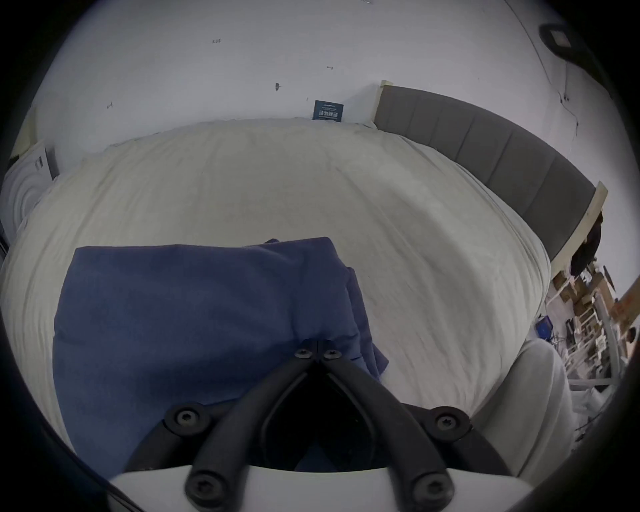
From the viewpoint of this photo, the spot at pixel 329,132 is 54.8 cm away.
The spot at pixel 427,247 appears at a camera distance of 23.4 cm.
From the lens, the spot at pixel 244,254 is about 13.4 cm away.
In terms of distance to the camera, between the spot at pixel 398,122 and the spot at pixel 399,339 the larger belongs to the spot at pixel 398,122.
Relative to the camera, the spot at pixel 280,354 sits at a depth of 10.8 cm.
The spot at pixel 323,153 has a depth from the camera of 38.1 cm.
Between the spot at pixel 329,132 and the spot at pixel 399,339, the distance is 63.4 cm.
